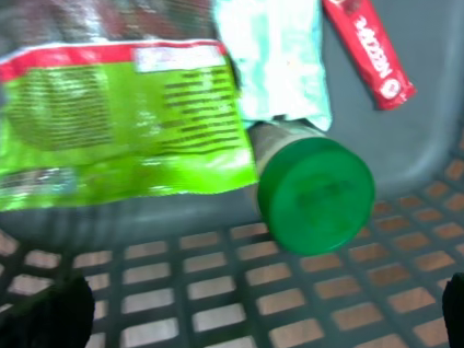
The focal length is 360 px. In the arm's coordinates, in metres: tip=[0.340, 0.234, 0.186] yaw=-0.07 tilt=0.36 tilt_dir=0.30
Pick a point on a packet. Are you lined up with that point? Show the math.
Packet: at (348, 4)
Spot straight below the gripper: (199, 163)
Error right in the picture ≈ 0.112 m
Error up in the picture ≈ 0.091 m
Picture right, in the arm's axes = (cos(yaw), sin(yaw)) = (cos(-0.07), sin(-0.07)) = (0.998, -0.070)
Picture up, in the arm's axes = (-sin(yaw), cos(yaw)) = (0.070, 0.998)
Move = error right × picture right + error up × picture up = 0.112 × (0.998, -0.070) + 0.091 × (0.070, 0.998) = (0.118, 0.083) m
New position = tip + move = (0.340, 0.234) + (0.118, 0.083) = (0.458, 0.317) m
Length of the move = √(0.118² + 0.083²) = 0.144 m
Lined up (within 0.02 m)? 0.144 ≥ 0.02, so no
